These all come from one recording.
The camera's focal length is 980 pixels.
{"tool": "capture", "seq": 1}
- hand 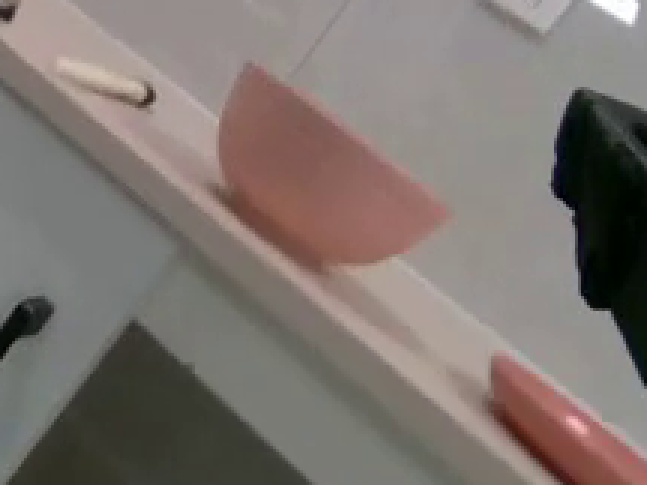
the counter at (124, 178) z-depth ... 0.50 meters
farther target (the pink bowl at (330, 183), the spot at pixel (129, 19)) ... the spot at pixel (129, 19)
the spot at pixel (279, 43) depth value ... 1.11 meters
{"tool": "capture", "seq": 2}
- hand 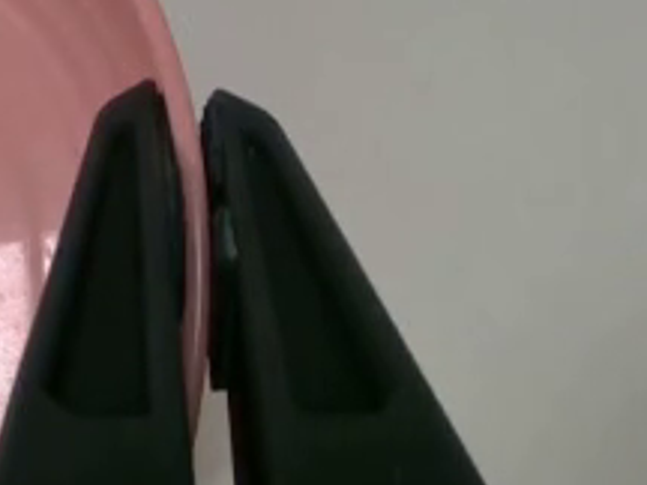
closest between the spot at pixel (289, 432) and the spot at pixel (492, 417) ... the spot at pixel (289, 432)
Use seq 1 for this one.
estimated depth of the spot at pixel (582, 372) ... 1.02 meters
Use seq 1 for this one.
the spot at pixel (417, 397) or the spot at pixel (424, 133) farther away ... the spot at pixel (424, 133)
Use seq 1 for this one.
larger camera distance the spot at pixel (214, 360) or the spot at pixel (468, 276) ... the spot at pixel (468, 276)
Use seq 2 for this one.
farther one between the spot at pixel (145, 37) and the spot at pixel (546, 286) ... the spot at pixel (546, 286)
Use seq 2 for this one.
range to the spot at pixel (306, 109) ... 0.47 meters
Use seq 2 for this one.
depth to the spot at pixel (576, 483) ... 0.32 meters
